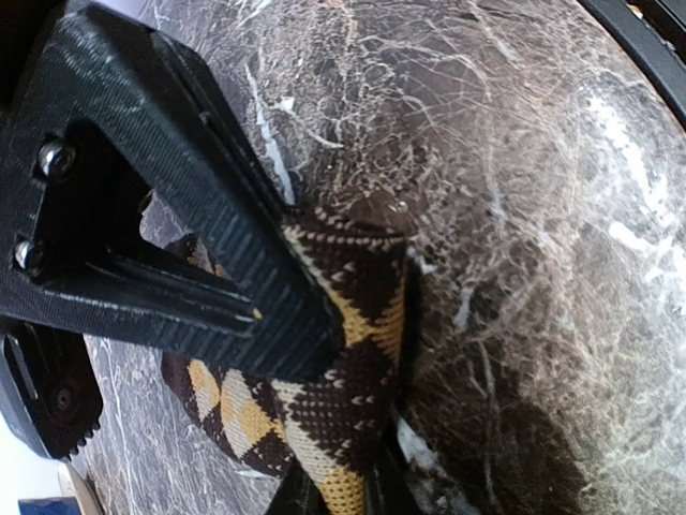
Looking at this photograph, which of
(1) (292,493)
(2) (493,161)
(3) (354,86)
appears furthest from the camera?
(3) (354,86)

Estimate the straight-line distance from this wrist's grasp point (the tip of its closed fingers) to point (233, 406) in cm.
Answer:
4.1

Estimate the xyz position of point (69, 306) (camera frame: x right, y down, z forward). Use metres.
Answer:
(-0.052, 0.009, 0.059)

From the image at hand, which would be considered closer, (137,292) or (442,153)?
(137,292)

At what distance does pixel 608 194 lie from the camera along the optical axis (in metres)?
0.065

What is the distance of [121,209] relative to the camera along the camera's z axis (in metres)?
0.080

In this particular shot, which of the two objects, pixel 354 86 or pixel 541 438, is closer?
pixel 541 438

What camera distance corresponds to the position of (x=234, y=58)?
0.166 metres

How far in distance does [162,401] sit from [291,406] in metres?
0.147

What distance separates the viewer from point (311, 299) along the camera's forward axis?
6.5cm

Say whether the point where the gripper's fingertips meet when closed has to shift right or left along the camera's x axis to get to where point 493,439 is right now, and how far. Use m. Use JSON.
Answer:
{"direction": "right", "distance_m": 0.037}

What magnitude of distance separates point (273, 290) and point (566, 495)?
8.2 centimetres

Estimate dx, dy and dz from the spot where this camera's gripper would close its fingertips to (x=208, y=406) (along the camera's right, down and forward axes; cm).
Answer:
(-4.9, 0.3, 3.3)

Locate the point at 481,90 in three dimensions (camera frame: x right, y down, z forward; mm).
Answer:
(39, -45, 86)

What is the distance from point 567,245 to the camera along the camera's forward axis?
0.071 m

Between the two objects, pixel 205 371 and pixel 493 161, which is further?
pixel 205 371

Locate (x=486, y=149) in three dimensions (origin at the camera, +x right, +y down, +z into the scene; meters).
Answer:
(0.038, -0.028, 0.085)

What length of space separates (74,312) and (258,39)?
0.151m

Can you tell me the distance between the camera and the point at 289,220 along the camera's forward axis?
67 mm

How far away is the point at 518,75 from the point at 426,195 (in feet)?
0.137

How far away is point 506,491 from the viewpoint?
0.072 m

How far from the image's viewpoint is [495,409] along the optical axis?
7.7cm

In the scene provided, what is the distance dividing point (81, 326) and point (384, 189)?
84 mm

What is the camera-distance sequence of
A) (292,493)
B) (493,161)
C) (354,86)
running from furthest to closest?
(354,86) → (493,161) → (292,493)

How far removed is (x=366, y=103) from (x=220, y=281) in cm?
7.1

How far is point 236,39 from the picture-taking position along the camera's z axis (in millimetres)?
169

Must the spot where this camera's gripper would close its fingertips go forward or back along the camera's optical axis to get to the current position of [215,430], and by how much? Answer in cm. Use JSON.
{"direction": "forward", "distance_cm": 3.1}
